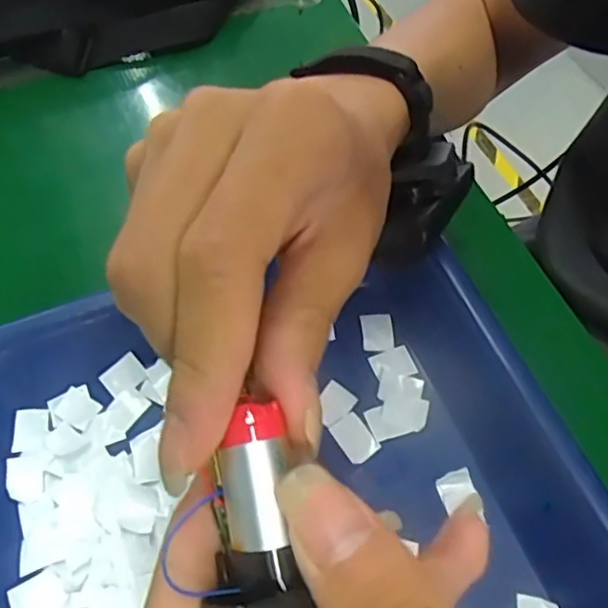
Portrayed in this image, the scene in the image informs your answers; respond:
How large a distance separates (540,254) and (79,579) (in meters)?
0.315

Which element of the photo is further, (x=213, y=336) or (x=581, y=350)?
(x=581, y=350)

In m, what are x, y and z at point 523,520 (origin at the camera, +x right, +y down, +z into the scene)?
(0.091, 0.089, 0.263)

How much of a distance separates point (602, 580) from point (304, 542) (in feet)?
0.591

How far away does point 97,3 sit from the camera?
14.52 inches

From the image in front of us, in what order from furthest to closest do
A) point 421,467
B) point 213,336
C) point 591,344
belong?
point 591,344
point 421,467
point 213,336

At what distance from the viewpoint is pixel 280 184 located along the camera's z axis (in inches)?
4.96

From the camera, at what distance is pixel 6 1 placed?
358 millimetres

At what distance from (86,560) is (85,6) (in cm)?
33.5

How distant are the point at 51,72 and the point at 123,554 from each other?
1.034ft

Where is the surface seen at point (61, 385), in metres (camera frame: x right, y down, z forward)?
(-0.119, 0.040, 0.282)

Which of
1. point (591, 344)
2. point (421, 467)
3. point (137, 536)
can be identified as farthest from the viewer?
point (591, 344)

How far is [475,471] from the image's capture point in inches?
10.74

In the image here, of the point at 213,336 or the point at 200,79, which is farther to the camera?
the point at 200,79

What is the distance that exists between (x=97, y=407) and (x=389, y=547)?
199 mm

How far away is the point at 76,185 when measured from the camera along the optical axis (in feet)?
1.191

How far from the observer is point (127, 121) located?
368mm

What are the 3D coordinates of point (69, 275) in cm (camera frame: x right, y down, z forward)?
(-15.6, -1.9, 37.7)

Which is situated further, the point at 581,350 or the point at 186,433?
the point at 581,350

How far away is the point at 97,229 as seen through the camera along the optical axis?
368 millimetres

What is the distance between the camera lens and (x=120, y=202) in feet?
1.201

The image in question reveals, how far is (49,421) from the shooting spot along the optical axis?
0.278 metres

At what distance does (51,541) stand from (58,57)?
30.9 centimetres
